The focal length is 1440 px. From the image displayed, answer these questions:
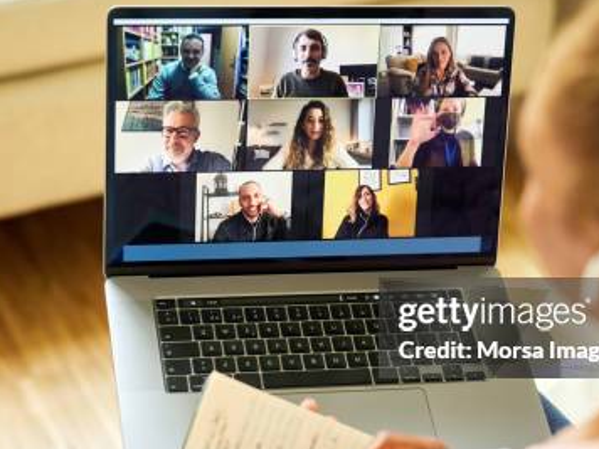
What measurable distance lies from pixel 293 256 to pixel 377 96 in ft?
0.53

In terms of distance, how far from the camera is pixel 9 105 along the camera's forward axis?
77.8 inches

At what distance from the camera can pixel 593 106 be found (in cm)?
69

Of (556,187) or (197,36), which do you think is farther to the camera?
(197,36)

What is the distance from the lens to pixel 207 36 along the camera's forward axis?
1221mm

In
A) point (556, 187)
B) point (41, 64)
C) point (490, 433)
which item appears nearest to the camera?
point (556, 187)

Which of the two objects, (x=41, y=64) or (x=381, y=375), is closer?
(x=381, y=375)

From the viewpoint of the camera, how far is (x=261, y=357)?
4.06ft

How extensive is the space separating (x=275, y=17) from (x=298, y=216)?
18 centimetres

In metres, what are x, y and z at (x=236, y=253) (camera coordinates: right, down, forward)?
(-0.06, 0.03, 1.29)

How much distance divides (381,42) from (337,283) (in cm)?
22

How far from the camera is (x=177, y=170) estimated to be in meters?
1.25

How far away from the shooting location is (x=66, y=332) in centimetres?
205

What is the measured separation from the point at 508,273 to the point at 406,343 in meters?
0.95

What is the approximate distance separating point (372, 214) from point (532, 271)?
3.08ft

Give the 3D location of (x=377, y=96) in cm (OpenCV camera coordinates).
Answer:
(7, -11, 126)

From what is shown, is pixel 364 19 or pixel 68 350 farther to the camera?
pixel 68 350

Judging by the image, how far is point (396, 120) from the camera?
4.14ft

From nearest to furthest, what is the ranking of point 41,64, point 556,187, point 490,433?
1. point 556,187
2. point 490,433
3. point 41,64

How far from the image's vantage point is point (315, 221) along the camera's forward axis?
50.6 inches

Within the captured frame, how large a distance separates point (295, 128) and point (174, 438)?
290 mm

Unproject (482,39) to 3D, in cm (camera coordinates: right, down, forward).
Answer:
(16, -16, 126)

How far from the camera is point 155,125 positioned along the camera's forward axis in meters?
1.23
